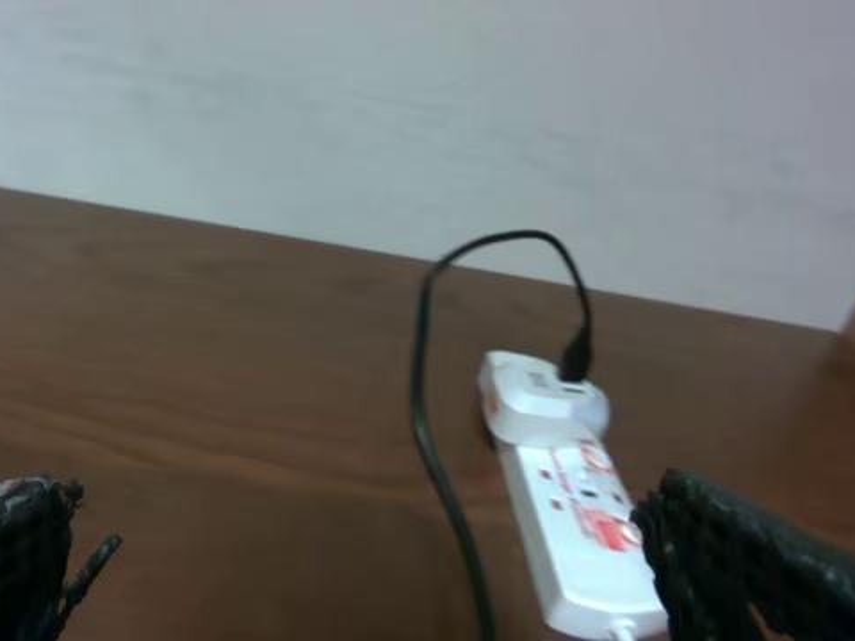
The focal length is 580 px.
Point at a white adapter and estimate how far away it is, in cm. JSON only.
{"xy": [544, 412], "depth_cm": 33.6}
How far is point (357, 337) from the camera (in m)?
0.471
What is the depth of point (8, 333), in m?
0.413
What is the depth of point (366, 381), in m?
0.419
